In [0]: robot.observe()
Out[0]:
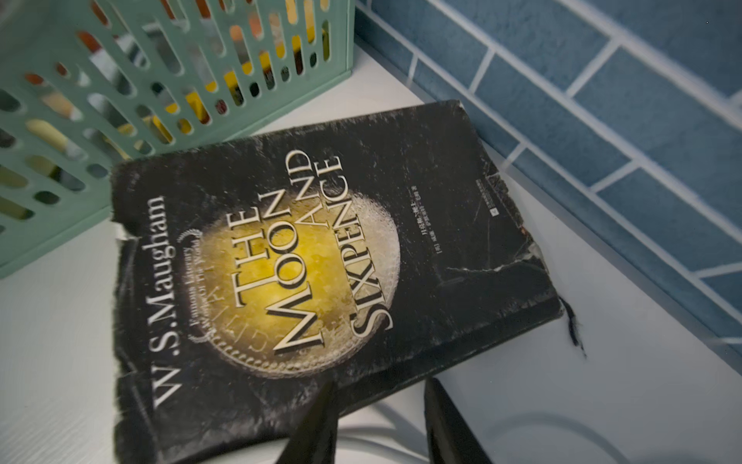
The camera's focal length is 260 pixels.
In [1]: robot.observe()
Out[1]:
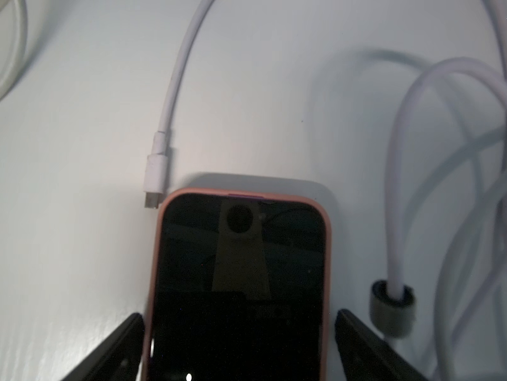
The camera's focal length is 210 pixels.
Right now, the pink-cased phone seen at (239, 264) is 2.5cm from the gripper tips.
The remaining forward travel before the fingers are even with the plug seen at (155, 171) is 3.4cm.
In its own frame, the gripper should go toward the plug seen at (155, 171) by 3.8cm to the left and 5.2cm up.
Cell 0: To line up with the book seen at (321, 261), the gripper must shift left.
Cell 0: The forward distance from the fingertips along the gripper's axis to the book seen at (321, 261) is 6.0cm.
